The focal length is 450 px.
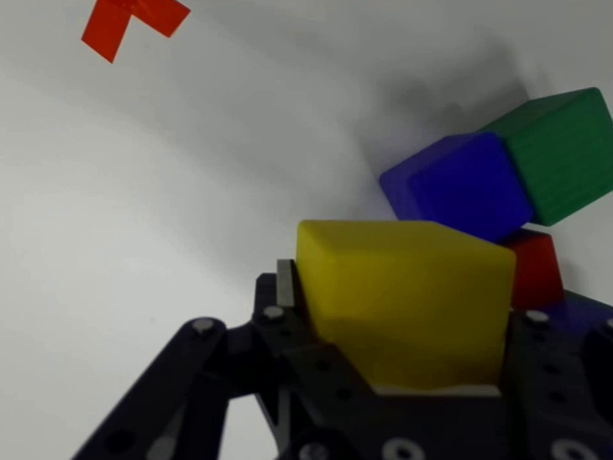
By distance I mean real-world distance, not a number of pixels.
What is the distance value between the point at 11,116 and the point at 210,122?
10.3 cm

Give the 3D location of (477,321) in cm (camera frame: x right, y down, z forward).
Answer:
(4.5, 2.4, 12.1)

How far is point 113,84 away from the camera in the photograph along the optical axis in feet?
0.76

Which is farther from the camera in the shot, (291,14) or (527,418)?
(291,14)

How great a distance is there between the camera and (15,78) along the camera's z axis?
224 millimetres

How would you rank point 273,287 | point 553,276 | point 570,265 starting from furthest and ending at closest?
point 570,265
point 553,276
point 273,287

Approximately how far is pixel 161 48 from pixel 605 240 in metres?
0.28

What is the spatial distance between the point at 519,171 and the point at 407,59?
0.09 meters

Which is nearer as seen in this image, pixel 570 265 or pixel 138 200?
pixel 138 200

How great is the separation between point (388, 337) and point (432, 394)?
0.095 ft

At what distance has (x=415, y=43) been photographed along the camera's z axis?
0.825ft

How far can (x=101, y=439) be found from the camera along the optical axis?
7.8 cm

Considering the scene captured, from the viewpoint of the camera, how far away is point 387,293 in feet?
0.39

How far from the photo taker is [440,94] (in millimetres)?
258

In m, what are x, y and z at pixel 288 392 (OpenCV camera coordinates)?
(-0.004, 0.036, 0.099)

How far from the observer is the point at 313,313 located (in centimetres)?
12.8

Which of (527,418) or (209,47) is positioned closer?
(527,418)

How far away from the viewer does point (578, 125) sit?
21.8 centimetres

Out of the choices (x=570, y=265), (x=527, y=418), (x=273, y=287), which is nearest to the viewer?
(x=527, y=418)

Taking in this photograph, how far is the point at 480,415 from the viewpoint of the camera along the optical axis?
8.5 cm

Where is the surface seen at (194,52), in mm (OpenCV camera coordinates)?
(-60, -94, 235)

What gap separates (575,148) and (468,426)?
0.18 m

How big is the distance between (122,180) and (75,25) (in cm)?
8.2
